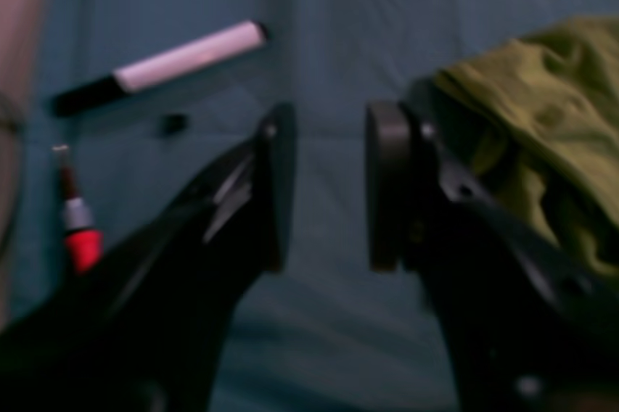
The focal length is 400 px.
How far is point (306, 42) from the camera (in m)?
0.298
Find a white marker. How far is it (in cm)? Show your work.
Location: (237, 39)
Endpoints: (53, 108), (265, 29)
Span in the image = sqrt((265 - 53)**2 + (108 - 29)**2) = 226 px
Physical span ~ 14.6 cm
Depth = focal length * physical span / span in the image = 400 * 14.6 / 226 = 25.8 cm
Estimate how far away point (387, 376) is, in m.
0.245
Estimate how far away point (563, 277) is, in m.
0.062
